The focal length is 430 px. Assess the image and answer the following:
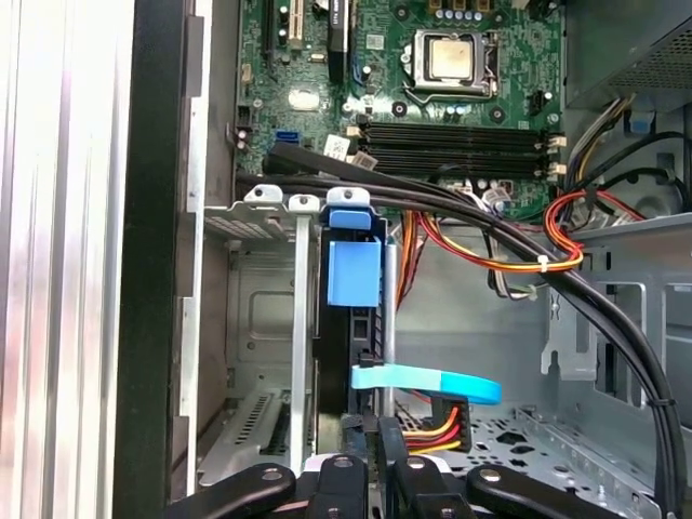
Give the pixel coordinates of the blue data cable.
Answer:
(427, 381)

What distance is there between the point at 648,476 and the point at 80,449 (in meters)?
0.377

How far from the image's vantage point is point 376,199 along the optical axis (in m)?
0.244

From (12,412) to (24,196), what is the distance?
0.164 metres

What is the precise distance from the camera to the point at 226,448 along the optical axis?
203mm

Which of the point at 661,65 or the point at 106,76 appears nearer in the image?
the point at 661,65

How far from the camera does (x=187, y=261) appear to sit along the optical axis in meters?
0.159

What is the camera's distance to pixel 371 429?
0.529 feet

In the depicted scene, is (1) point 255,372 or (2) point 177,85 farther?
(1) point 255,372

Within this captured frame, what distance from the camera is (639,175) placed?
0.336 meters

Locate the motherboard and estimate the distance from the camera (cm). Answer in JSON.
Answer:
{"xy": [434, 108], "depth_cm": 32.1}

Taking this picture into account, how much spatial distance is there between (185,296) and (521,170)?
10.27 inches

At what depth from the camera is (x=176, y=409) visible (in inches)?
6.15

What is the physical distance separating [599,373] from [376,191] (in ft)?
0.742

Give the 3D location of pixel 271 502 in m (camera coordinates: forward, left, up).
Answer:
(0.095, 0.017, -0.053)

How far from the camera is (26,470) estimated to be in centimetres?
31.9

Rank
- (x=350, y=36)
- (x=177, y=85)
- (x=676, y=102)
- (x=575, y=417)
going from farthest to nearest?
(x=676, y=102), (x=575, y=417), (x=350, y=36), (x=177, y=85)

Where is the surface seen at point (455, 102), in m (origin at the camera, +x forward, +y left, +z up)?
(0.322, -0.083, 0.123)

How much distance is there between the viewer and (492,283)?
0.282m

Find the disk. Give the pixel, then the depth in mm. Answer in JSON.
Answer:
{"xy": [351, 346], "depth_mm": 176}
